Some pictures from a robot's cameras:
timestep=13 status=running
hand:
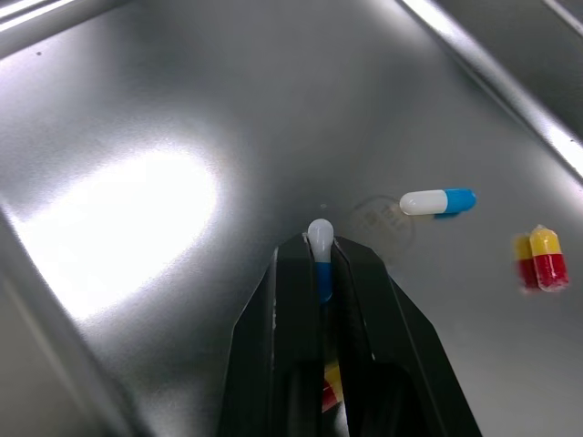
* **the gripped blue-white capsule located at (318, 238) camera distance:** 10 cm
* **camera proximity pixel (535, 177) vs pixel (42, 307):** Pixel (42, 307)
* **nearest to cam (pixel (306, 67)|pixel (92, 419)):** Pixel (92, 419)
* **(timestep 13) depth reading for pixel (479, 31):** 13 cm
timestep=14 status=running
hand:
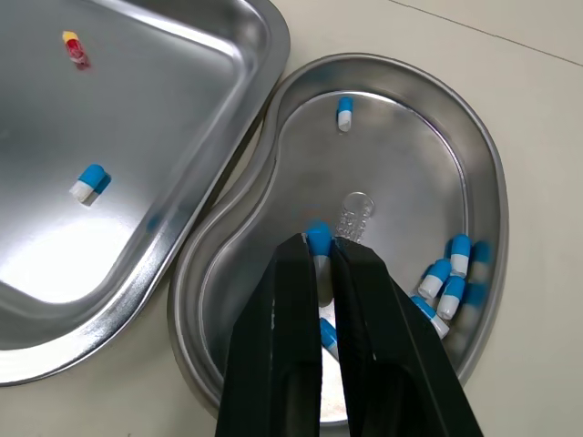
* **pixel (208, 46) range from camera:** 20 cm
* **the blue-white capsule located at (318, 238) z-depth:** 10 cm
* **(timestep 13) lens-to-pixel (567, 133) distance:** 13 cm
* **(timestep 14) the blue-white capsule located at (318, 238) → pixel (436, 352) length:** 5 cm
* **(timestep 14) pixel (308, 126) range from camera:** 18 cm
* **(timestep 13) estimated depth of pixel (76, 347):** 9 cm
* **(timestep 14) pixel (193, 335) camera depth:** 13 cm
